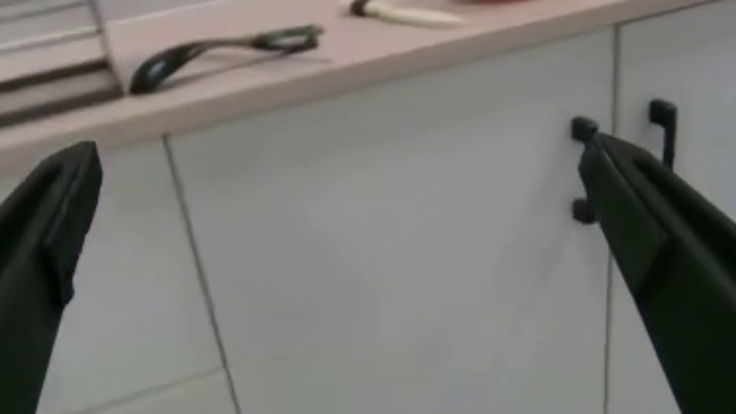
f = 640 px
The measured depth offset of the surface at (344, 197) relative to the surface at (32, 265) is 45.3 cm.
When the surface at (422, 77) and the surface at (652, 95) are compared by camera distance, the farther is the surface at (652, 95).
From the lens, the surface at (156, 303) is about 51.6 cm away.
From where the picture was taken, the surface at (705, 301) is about 9.8 cm away.
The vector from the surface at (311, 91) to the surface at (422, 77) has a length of 9.9 cm.
